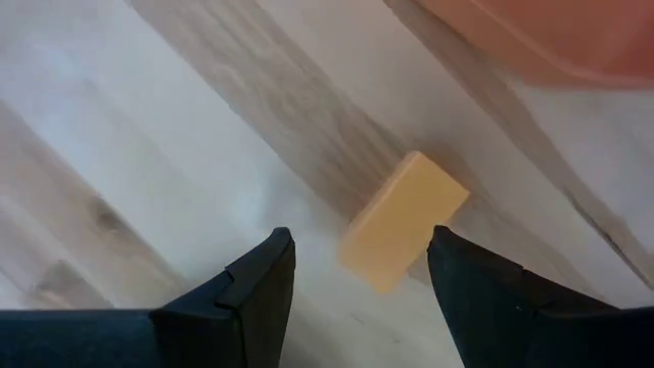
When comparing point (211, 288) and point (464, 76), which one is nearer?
point (211, 288)

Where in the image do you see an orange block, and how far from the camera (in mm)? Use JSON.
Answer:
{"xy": [404, 219], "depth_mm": 149}

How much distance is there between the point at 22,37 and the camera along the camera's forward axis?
0.171 m

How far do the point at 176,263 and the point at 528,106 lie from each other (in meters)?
0.201

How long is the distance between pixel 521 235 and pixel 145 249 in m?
0.202

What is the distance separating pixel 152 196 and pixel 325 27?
0.127 m

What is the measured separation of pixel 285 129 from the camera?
0.169 metres

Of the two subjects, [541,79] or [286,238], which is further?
[541,79]

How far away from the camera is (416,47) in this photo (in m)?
0.160

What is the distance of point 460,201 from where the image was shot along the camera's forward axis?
0.485 feet

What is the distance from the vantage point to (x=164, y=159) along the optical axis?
6.90 inches

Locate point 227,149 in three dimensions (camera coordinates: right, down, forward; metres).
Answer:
(-0.054, -0.020, 0.173)

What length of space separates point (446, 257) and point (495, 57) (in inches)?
4.47

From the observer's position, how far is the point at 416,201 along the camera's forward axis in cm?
14.8

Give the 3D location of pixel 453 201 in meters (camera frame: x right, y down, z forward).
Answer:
(0.055, 0.006, 0.148)

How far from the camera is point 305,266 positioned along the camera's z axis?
0.178 m

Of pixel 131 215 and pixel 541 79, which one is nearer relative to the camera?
pixel 541 79

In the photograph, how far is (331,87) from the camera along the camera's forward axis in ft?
0.542
